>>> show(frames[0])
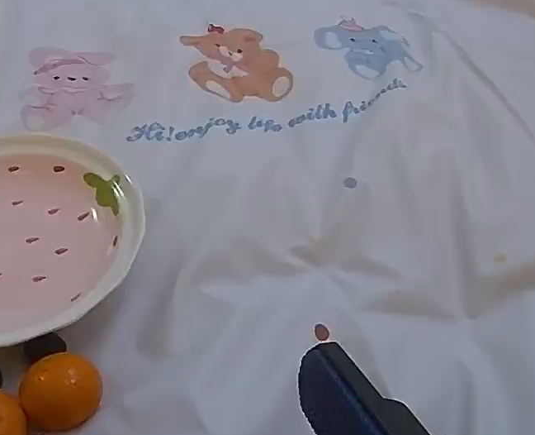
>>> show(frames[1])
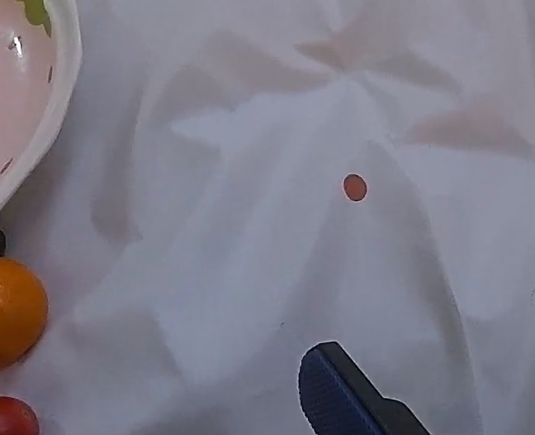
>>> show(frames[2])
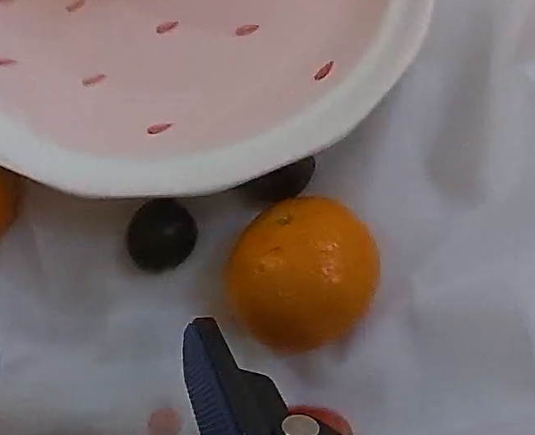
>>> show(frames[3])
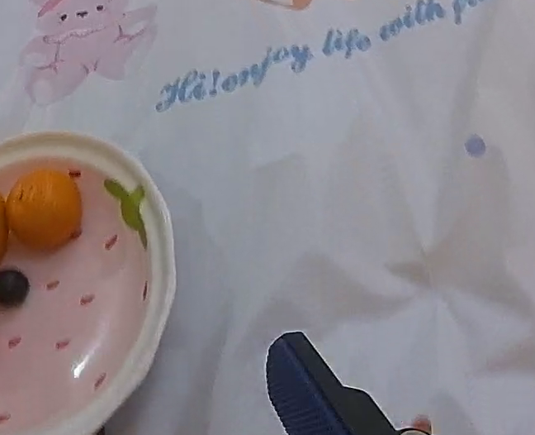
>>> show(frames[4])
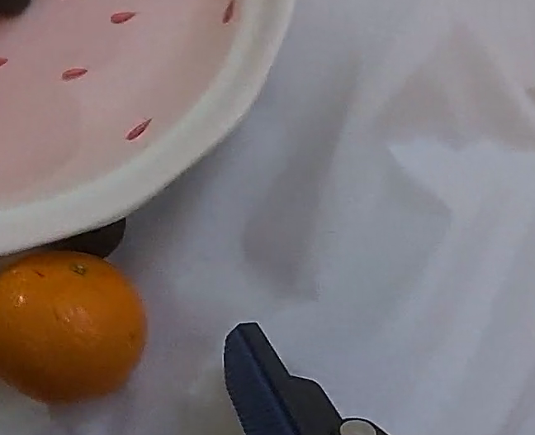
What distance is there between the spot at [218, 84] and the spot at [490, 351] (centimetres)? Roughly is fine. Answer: My estimate is 11 centimeters.
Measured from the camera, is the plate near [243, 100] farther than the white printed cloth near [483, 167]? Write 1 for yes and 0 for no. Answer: 0
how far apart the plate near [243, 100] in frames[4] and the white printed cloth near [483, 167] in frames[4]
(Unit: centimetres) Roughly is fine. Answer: They're about 8 centimeters apart.
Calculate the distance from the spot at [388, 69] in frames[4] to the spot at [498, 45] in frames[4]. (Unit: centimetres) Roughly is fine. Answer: Just about 5 centimeters.
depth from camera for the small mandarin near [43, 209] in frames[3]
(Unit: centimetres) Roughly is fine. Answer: That's 25 centimeters.
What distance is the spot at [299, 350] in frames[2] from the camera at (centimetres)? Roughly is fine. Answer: It's 13 centimeters away.
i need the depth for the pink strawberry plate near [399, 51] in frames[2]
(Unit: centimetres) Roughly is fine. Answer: The depth is 14 centimeters.
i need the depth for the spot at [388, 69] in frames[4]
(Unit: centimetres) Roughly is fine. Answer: I'd say 15 centimeters.
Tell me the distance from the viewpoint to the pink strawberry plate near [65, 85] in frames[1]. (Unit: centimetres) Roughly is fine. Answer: 20 centimeters, roughly.
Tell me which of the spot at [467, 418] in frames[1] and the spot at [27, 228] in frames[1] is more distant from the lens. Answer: That's the spot at [27, 228] in frames[1].
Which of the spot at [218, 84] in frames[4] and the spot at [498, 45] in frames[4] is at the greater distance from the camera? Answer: The spot at [498, 45] in frames[4] is deeper.
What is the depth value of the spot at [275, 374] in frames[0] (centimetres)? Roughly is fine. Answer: Roughly 26 centimeters from the viewpoint.
